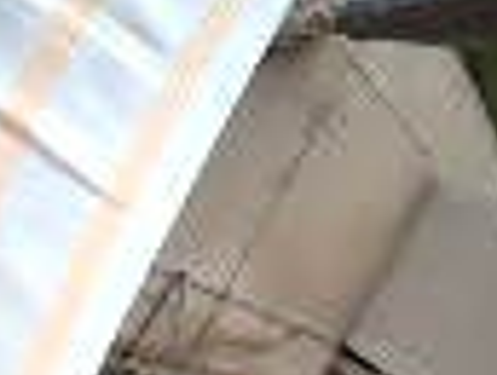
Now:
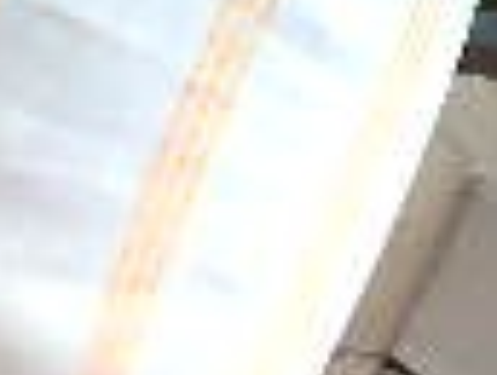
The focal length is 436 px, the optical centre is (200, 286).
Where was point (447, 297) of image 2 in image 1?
[404, 290]
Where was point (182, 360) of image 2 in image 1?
out of view
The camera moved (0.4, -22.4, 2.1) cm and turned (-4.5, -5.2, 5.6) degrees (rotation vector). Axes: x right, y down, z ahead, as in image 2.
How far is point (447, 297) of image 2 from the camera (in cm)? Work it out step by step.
Match in image 1: (404, 290)
Lens distortion: too large to triangulate
Depth ≈ 145.2 cm
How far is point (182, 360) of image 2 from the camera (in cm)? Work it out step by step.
Match in image 1: out of view, so can't triangulate
Depth ≈ 14.1 cm
